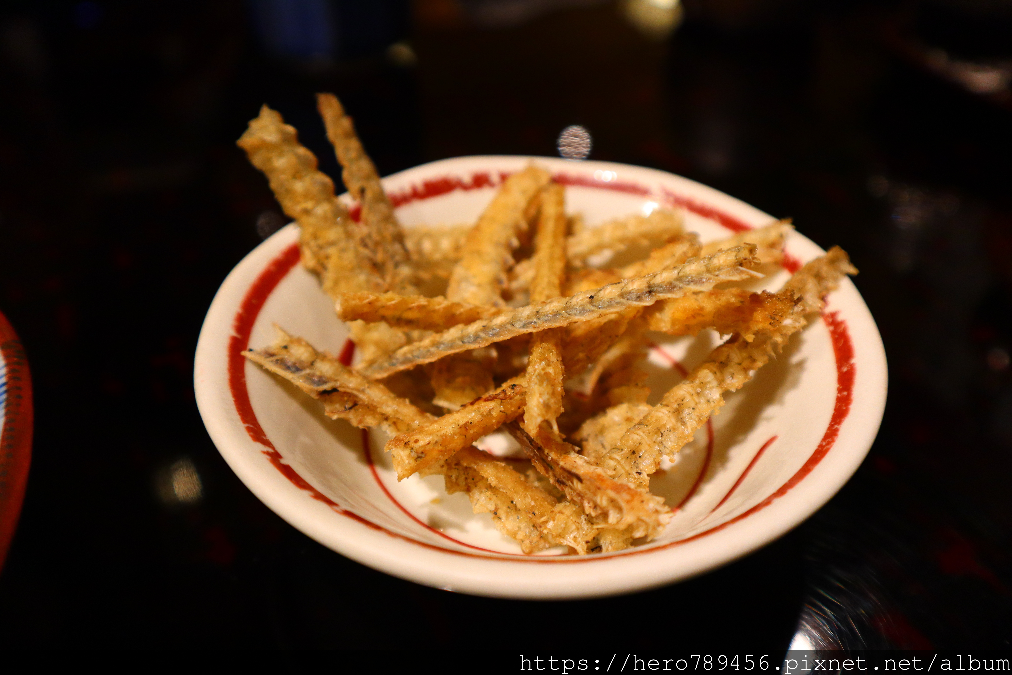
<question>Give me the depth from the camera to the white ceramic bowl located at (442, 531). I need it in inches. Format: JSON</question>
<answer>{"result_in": 7.1}</answer>
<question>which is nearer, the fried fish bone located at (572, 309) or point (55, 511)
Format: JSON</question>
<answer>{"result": "fried fish bone located at (572, 309)"}</answer>
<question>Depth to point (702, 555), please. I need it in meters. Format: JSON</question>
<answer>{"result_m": 0.134}</answer>
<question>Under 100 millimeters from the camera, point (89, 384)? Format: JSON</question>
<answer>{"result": false}</answer>
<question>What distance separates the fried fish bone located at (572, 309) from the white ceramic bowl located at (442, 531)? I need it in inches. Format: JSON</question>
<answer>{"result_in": 2.4}</answer>
